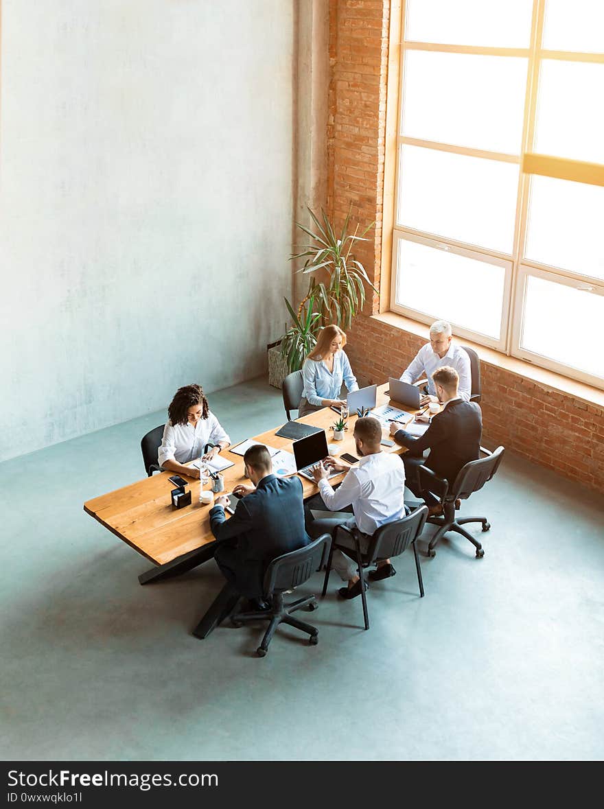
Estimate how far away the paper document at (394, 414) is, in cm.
695.3
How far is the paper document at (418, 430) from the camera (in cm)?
667.2
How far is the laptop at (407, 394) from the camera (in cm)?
707.8
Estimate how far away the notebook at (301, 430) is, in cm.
666.0
